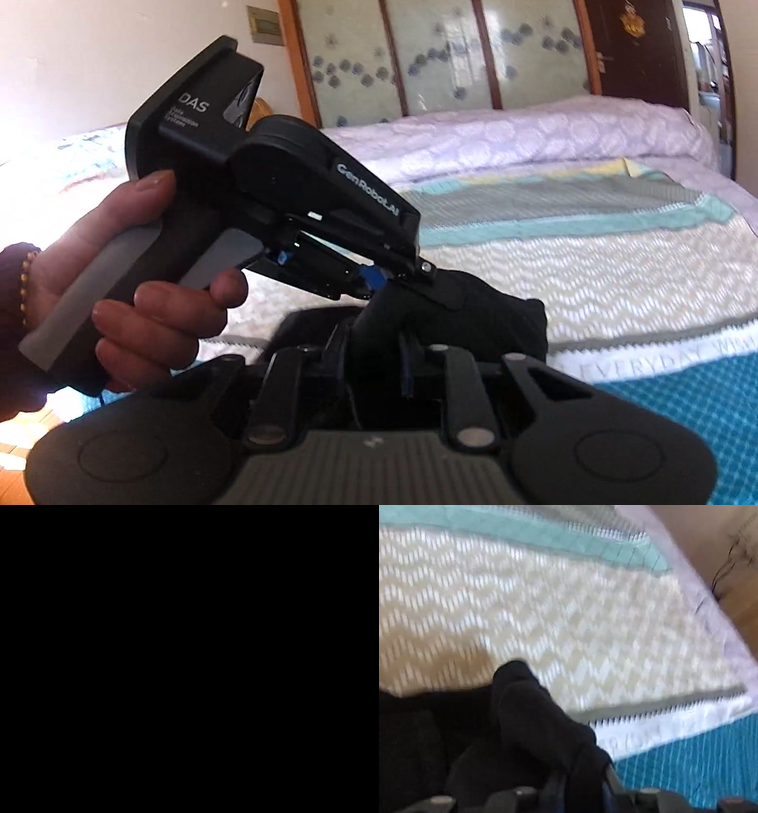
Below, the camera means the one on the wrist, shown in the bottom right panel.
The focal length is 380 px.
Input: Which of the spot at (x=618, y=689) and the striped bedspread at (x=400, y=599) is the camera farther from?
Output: That would be the spot at (x=618, y=689).
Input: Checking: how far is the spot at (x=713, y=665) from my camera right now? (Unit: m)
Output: Close to 0.583 m.
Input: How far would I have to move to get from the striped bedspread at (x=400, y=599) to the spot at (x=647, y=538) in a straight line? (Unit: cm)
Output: The distance is about 53.5 cm.
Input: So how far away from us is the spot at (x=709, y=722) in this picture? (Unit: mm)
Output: Close to 478 mm.
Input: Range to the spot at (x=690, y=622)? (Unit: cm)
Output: Roughly 64.0 cm from the viewpoint.
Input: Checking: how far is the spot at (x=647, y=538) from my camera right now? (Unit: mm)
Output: The depth is 723 mm.
